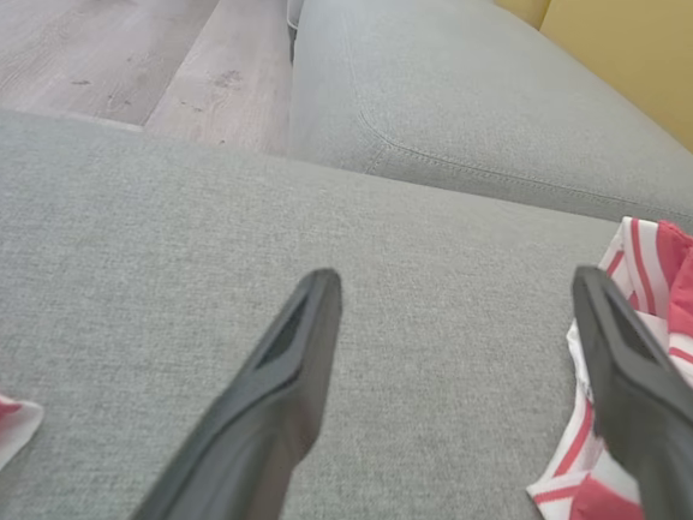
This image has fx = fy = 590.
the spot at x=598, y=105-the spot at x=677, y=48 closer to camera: the spot at x=598, y=105
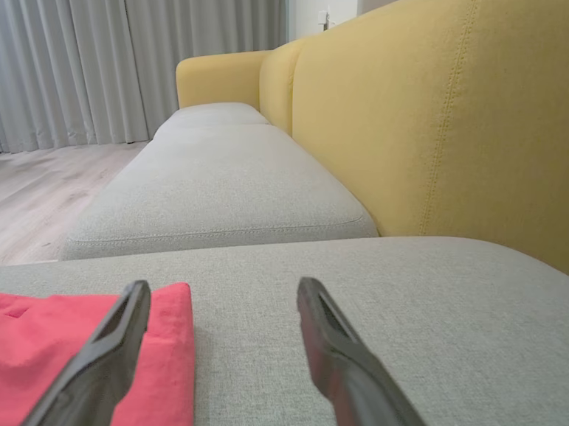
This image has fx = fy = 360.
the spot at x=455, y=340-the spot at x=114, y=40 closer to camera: the spot at x=455, y=340
